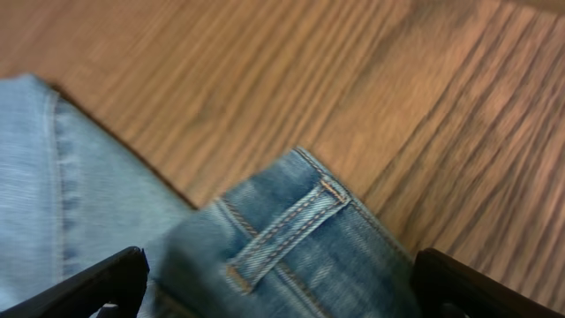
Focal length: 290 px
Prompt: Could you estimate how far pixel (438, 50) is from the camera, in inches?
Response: Depth: 5.1 in.

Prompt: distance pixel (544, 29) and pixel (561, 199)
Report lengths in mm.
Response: 74 mm or so.

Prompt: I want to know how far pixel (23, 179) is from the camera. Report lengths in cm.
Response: I'd estimate 15.1 cm.

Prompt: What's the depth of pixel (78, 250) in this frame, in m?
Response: The camera is 0.133 m from pixel (78, 250).

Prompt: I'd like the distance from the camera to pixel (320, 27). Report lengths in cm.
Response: Its depth is about 14.5 cm.

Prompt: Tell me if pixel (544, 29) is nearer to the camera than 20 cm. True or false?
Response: true

